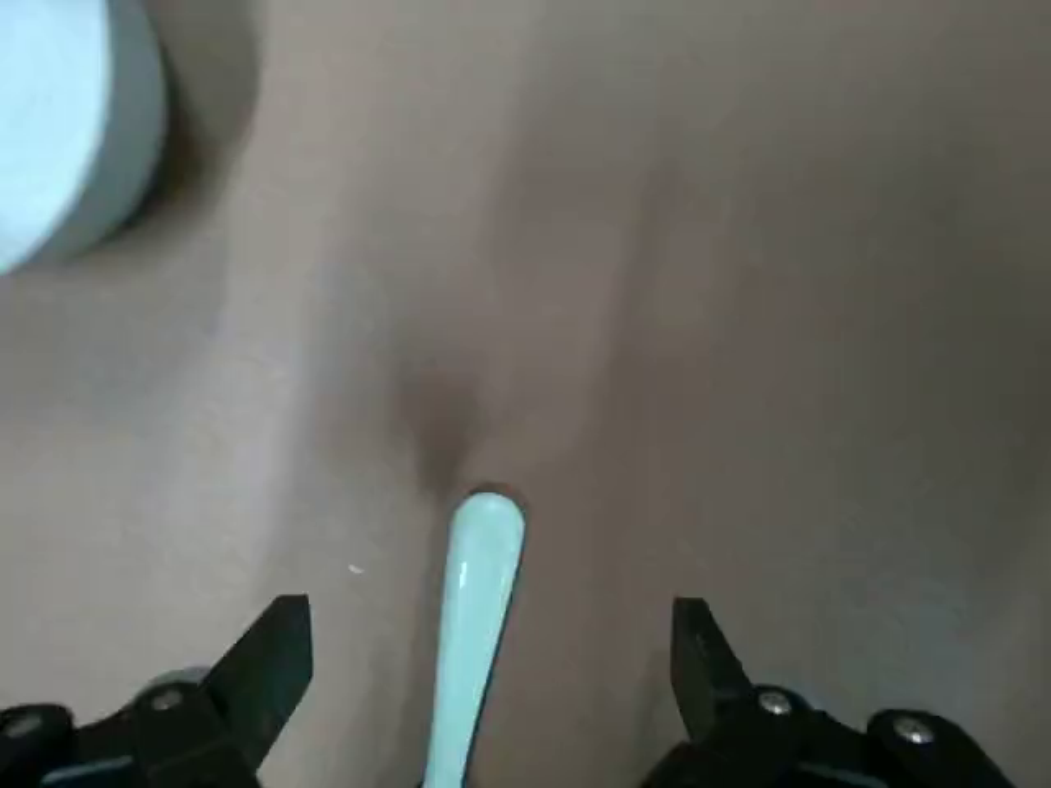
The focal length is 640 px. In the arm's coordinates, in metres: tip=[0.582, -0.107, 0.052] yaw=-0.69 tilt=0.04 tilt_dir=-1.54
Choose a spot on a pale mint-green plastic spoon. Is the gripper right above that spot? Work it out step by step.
Pale mint-green plastic spoon: pixel (486, 534)
Going straight down, the gripper lands at: (501, 539)
Gap right in the image ≈ -0.004 m
Gap up in the image ≈ 0.002 m
Image right, in the arm's axes = (cos(yaw), sin(yaw)) = (cos(-0.69), sin(-0.69)) = (0.771, -0.637)
Image up, in the arm's axes = (-sin(yaw), cos(yaw)) = (0.637, 0.771)
Move = gap right × image right + gap up × image up = -0.004 × (0.771, -0.637) + 0.002 × (0.637, 0.771) = (-0.002, 0.004) m
New position = tip + move = (0.582, -0.107) + (-0.002, 0.004) = (0.580, -0.103) m
Length of the move = √((-0.002)² + 0.004²) = 0.004 m
Lined up (within 0.02 m)? 0.004 < 0.02, so yes
